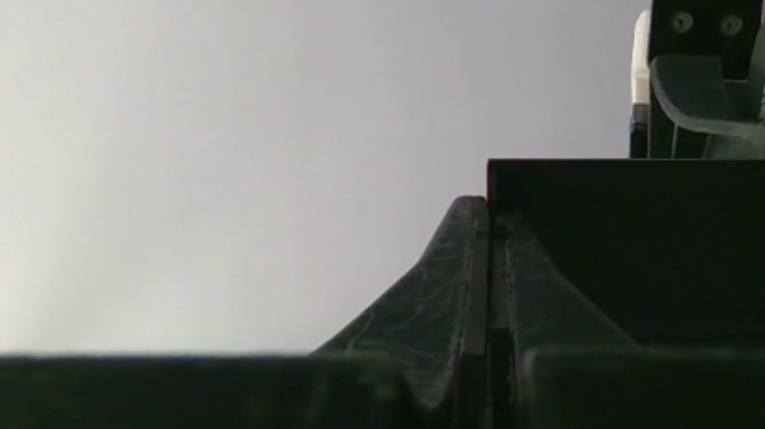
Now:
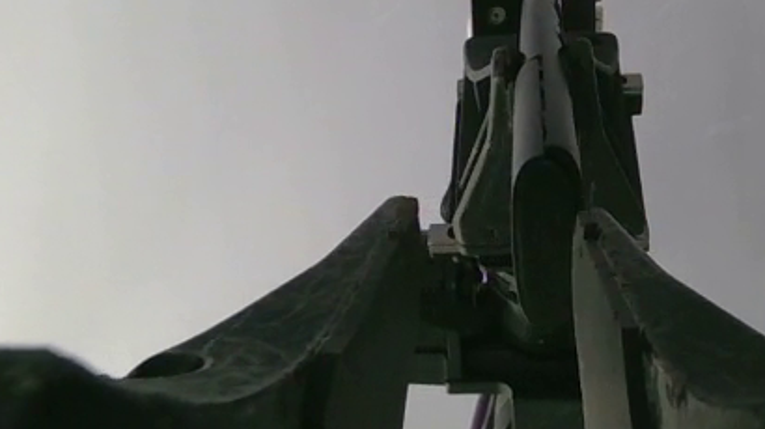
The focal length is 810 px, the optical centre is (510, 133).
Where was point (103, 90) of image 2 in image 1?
[184, 8]
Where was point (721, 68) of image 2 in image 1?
out of view
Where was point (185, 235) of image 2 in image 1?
[254, 176]
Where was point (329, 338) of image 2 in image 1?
on the gripper
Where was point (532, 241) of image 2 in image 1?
moved
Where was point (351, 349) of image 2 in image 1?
on the gripper
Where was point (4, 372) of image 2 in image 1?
on the gripper
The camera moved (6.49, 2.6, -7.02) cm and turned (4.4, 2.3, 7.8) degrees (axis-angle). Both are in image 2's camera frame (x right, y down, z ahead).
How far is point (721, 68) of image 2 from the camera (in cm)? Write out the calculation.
Match in image 1: out of view, so can't triangulate
Depth ≈ 70.1 cm
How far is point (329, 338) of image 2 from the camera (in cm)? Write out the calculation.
Match in image 1: it moves with the camera, so can't triangulate
Depth ≈ 8.5 cm
